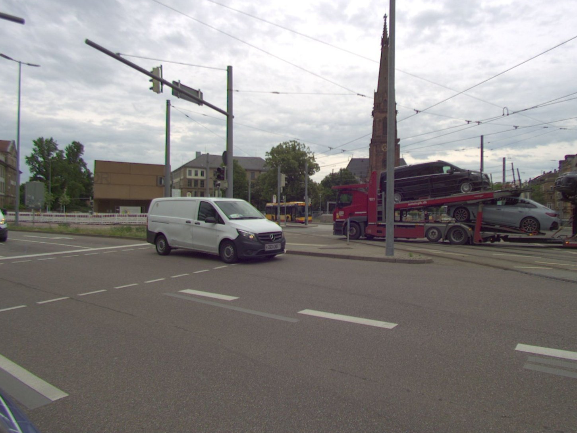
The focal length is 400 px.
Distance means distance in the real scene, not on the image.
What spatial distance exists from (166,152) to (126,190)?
34789 millimetres

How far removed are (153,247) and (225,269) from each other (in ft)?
14.0

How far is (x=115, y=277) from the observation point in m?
9.35

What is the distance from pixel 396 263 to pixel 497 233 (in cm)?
854

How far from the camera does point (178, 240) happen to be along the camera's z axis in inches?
499

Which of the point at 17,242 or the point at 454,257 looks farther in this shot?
the point at 17,242

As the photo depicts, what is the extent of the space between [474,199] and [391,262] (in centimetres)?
853

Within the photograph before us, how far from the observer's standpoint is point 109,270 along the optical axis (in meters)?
10.4

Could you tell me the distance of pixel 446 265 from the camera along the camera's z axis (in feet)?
33.2

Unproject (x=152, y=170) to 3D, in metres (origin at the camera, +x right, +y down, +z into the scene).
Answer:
(-18.06, -6.06, 54.59)

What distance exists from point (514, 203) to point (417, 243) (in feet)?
15.5

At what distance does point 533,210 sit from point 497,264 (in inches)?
296

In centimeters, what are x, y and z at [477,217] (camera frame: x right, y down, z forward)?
(859, 3, 1737)

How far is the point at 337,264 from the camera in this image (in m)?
11.0

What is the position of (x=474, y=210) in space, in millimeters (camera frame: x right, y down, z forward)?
(8523, -268, 17512)

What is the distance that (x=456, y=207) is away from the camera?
1804cm

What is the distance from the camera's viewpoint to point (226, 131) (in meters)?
16.4

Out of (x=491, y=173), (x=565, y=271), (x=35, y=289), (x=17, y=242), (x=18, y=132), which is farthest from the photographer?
(x=18, y=132)

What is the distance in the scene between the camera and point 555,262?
429 inches

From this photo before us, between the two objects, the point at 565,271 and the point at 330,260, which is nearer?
the point at 565,271

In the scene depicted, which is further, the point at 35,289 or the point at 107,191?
the point at 107,191

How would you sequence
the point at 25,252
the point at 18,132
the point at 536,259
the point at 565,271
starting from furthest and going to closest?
1. the point at 18,132
2. the point at 25,252
3. the point at 536,259
4. the point at 565,271

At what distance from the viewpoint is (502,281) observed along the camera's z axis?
782 cm
